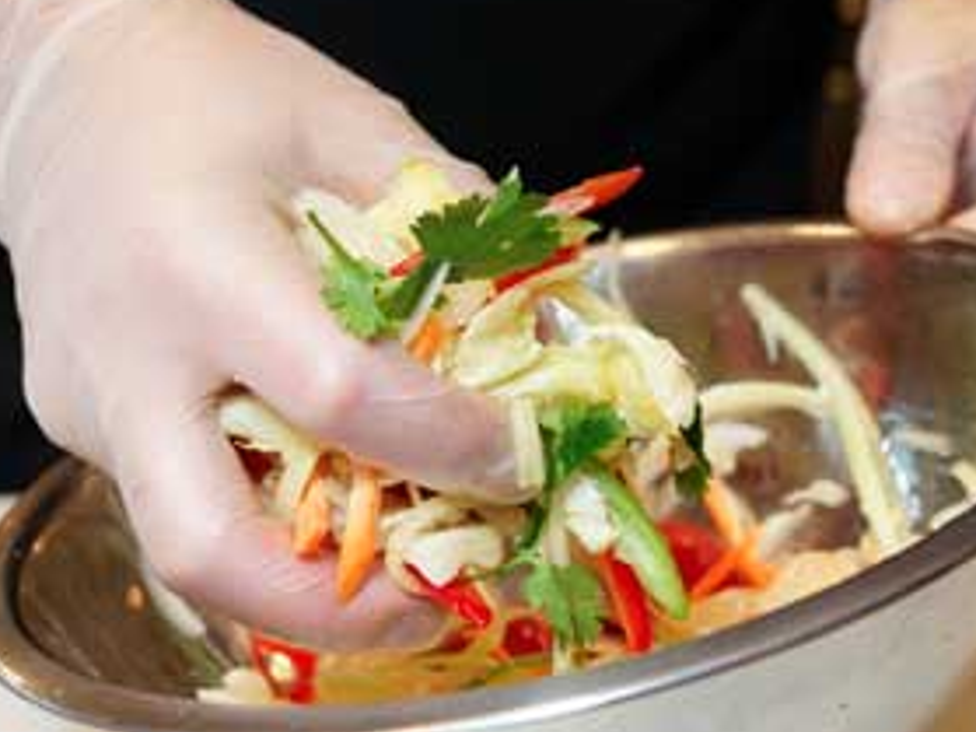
Looking through the camera, the spot at pixel x=117, y=418 is about 0.884 metres away.
The camera is separated from the shredded carrot near x=358, y=534 by 0.863 metres.
The latex glove near x=194, y=257 and the shredded carrot near x=358, y=534 sit about 0.079 metres from each other.
Measured from the camera, the farther of the stainless steel mixing bowl near x=662, y=709 and the spot at pixel x=61, y=558 is the spot at pixel x=61, y=558.
The 3D distance between the spot at pixel x=155, y=401 and the stainless steel mixing bowl near x=662, y=709 comes to 0.157 metres.
From the camera's viewpoint, the farther of the latex glove near x=194, y=257 and the spot at pixel x=813, y=376 is the spot at pixel x=813, y=376.
The spot at pixel x=155, y=401 lies at roughly 0.876 metres from the camera.
A string stretched from the spot at pixel x=61, y=558 to the spot at pixel x=117, y=418 would measure 0.101 metres.
